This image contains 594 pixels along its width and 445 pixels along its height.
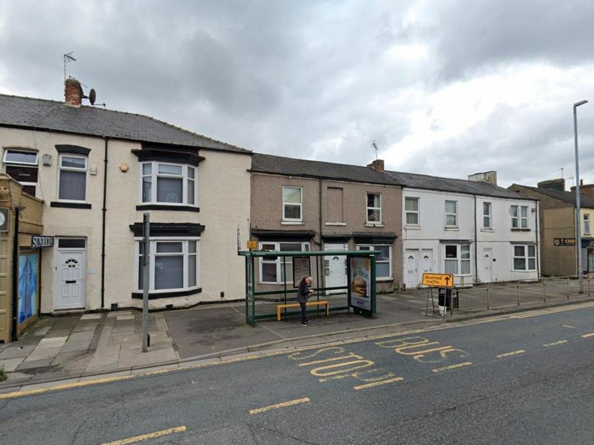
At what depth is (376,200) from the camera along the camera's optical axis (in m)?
18.8

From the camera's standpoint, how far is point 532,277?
78.2 ft

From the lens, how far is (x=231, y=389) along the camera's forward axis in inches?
229

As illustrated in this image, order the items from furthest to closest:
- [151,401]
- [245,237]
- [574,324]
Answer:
[245,237] > [574,324] > [151,401]

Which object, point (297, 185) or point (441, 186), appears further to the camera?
point (441, 186)

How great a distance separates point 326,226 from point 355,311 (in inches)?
225

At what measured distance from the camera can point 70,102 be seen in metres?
14.4

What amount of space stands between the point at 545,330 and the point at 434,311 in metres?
3.19

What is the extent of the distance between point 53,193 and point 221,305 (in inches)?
299

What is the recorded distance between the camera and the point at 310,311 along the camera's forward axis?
1178cm

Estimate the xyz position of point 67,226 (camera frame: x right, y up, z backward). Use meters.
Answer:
(-8.48, -0.14, -11.76)

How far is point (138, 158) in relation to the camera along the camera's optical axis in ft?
42.4

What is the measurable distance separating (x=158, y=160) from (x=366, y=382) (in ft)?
36.5

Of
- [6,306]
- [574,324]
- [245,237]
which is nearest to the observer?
[6,306]

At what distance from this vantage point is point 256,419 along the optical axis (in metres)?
4.77

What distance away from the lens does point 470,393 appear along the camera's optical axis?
18.8 ft

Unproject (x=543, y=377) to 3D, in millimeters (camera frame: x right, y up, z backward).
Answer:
(4745, -2987, -6537)

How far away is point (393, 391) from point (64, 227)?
12.2m

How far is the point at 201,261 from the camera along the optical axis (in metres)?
13.8

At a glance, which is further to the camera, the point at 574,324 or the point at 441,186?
the point at 441,186

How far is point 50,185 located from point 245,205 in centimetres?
745

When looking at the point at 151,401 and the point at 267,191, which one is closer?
the point at 151,401

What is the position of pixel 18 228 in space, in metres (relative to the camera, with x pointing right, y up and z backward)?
(-7.88, -0.16, -8.96)
